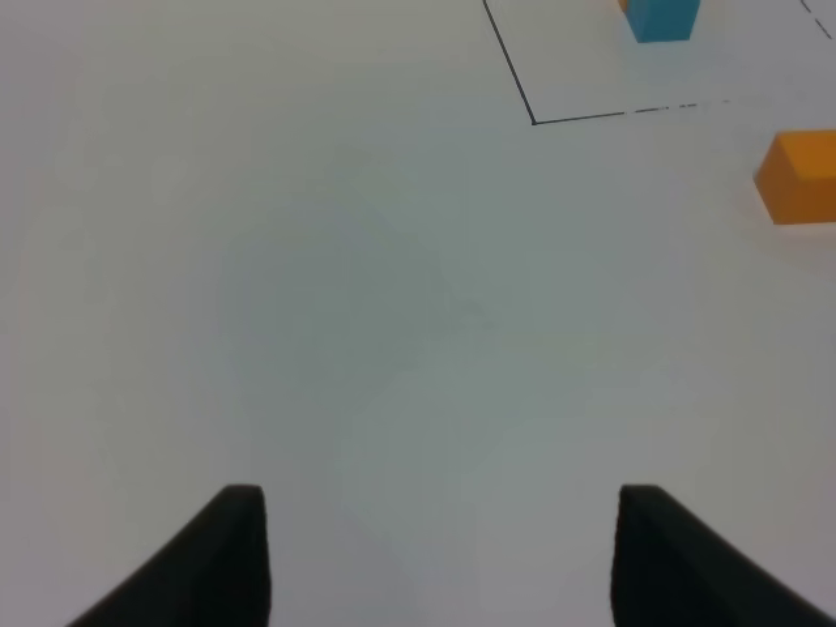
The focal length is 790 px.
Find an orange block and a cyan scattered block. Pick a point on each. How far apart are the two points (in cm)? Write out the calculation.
Orange block: pixel (797, 175), depth ~ 36.9 cm
Cyan scattered block: pixel (669, 26), depth ~ 48.5 cm
Offset across the image ~ 11.2 cm
Depth offset = 48.5 - 36.9 = 11.6 cm
Straight-line distance = sqrt(offset across the image**2 + depth offset**2) = sqrt(11.2**2 + 11.6**2) = 16.1 cm
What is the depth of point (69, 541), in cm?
28.1
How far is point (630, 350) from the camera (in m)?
0.335
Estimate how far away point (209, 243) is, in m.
0.378
